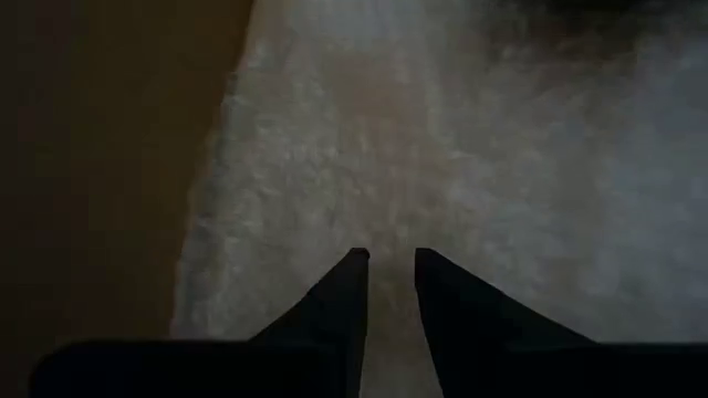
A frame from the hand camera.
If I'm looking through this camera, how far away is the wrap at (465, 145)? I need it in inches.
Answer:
4.6in
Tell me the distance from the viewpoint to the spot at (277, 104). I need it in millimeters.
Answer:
149mm
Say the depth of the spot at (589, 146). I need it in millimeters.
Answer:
103mm
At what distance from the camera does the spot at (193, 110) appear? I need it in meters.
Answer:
0.144m
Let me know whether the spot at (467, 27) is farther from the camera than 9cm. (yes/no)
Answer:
yes
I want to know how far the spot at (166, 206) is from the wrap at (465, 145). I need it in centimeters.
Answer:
11.2cm
